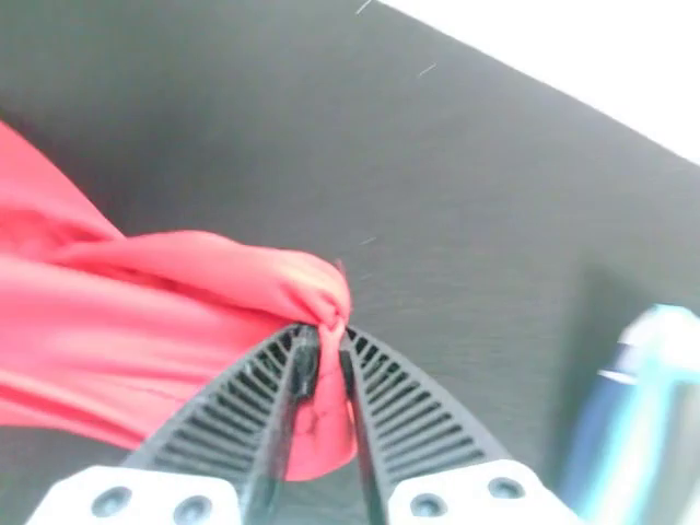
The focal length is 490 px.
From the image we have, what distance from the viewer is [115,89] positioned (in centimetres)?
28.9

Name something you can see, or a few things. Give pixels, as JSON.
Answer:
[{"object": "red shirt", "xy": [165, 294]}]

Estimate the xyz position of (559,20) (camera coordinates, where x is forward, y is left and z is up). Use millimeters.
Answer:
(333, -131, 163)

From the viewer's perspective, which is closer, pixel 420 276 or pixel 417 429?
pixel 417 429

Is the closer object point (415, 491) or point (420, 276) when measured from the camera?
point (415, 491)

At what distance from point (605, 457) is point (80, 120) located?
1.086ft

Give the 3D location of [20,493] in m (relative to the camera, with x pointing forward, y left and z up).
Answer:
(0.235, 0.166, -0.111)

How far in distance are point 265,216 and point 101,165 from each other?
9.5 centimetres

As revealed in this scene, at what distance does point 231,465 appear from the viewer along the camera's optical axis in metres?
0.09

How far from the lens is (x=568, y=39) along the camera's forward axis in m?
0.33

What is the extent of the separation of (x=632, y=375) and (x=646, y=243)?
10.3cm

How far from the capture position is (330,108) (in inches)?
12.04

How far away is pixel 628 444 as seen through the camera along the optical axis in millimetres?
235

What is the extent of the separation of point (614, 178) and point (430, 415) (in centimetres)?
28.0

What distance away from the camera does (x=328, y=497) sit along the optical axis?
0.835 feet

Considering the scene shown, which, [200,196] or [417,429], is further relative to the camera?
[200,196]

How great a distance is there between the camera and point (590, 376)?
286 millimetres

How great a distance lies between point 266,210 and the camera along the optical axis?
0.937 ft
